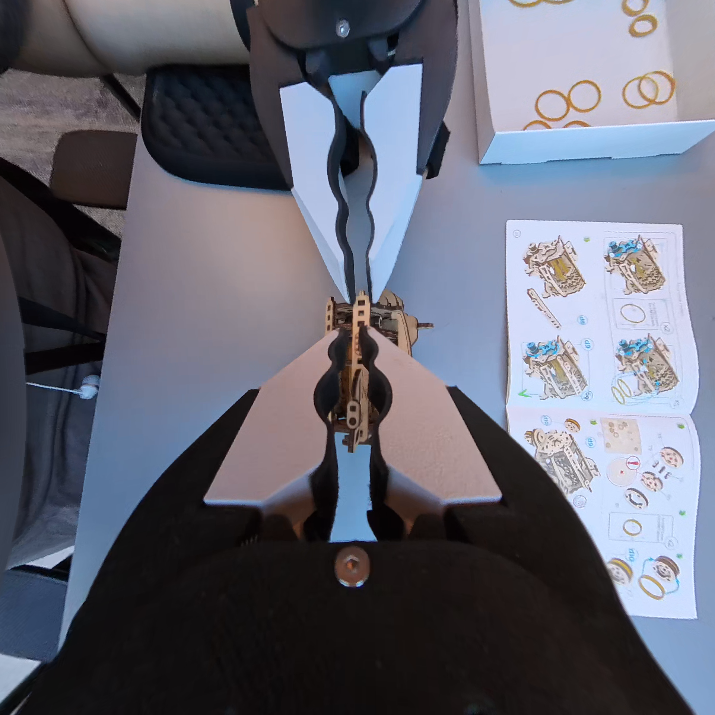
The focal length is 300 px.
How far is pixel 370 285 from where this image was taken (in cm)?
16.1

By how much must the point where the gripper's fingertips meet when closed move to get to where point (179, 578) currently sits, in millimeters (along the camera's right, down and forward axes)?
(-29, 51, -101)

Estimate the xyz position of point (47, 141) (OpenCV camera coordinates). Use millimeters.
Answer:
(-1086, -758, 1052)

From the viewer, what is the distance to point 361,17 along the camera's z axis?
0.395 feet

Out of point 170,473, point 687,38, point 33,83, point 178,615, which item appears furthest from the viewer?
point 33,83

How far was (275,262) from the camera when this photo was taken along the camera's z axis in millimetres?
253

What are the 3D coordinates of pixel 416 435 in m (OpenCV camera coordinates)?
(0.015, 0.021, 0.079)

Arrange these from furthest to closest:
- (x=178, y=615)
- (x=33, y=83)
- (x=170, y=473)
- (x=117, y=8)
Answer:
(x=33, y=83), (x=117, y=8), (x=170, y=473), (x=178, y=615)

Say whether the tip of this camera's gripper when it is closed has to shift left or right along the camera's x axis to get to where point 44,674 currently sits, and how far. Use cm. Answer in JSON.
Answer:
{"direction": "left", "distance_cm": 4.3}

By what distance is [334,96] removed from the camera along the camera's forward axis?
15.3 cm

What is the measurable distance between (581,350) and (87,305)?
1.402 ft

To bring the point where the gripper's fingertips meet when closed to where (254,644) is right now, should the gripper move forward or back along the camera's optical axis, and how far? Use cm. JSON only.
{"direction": "back", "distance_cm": 11.1}

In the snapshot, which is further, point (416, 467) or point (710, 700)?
point (710, 700)

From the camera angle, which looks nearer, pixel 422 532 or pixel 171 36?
pixel 422 532

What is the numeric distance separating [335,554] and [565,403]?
250mm

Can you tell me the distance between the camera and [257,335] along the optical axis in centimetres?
24.9

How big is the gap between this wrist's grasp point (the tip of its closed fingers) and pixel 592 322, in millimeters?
208

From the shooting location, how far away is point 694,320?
0.785 ft

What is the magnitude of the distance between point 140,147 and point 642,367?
1.489 ft

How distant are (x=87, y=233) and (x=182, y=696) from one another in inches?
27.36

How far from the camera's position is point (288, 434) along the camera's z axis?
80 mm

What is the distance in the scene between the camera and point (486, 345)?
24.3cm

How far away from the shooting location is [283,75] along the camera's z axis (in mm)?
135

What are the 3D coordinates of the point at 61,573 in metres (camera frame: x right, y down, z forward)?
(-0.356, 0.259, 0.361)

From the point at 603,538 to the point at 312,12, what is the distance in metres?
0.364

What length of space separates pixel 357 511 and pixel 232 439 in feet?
0.626

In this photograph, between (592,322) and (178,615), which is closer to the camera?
(178,615)
